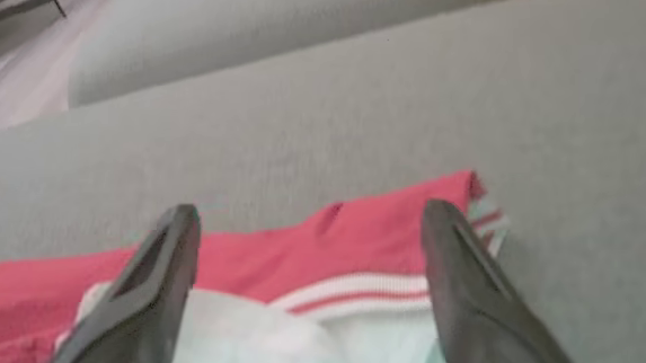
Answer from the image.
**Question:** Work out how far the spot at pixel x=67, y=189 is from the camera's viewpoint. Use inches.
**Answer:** 14.5 in

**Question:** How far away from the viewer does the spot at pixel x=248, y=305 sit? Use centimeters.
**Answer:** 20.2 cm

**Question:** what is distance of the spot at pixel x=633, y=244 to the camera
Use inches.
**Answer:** 8.5 in

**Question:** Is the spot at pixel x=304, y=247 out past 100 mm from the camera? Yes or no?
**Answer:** yes

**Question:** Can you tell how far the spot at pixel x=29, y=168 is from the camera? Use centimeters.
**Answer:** 41.6 cm

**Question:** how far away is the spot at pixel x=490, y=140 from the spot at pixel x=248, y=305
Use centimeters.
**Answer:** 15.3 cm

